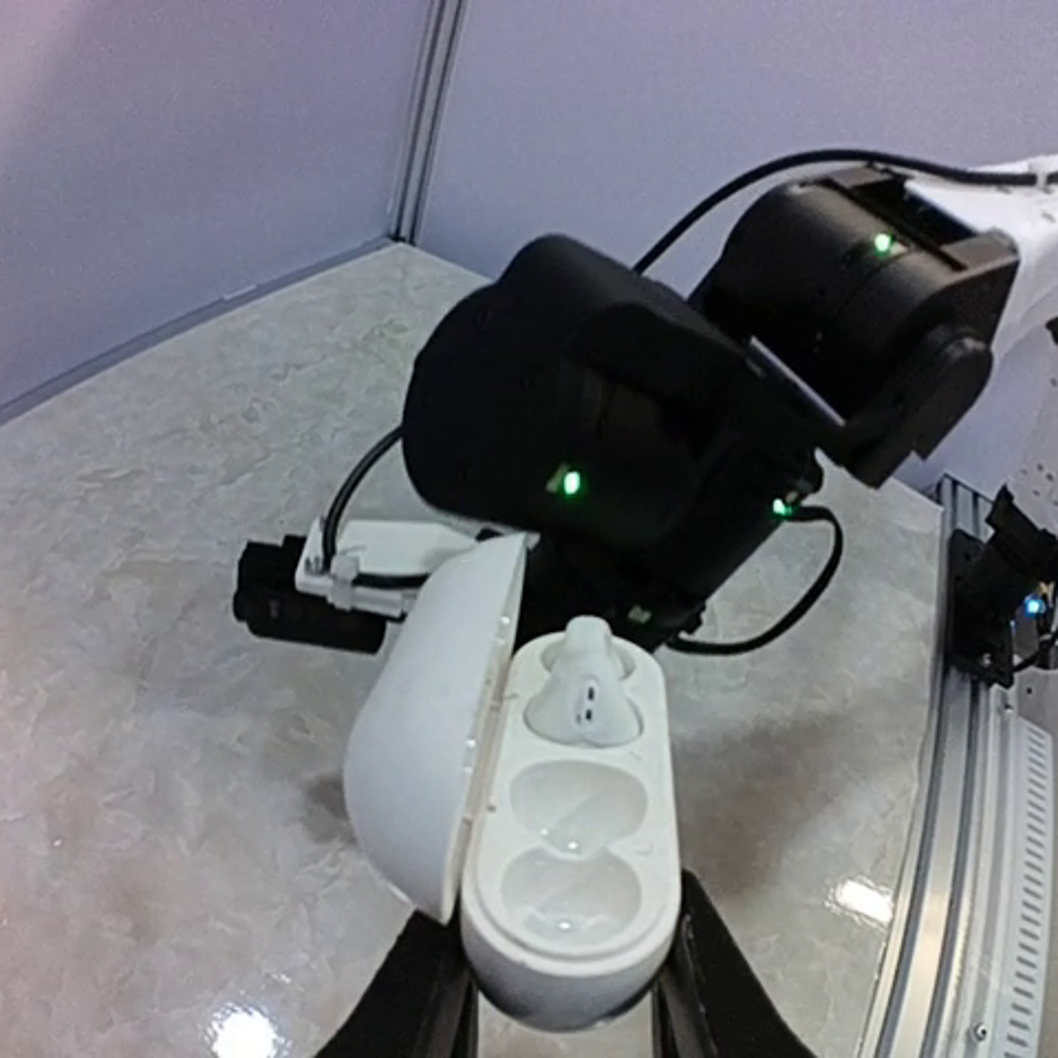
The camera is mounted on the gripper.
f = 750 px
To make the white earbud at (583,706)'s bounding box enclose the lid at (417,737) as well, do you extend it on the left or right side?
left
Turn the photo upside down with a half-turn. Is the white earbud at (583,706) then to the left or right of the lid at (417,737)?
left
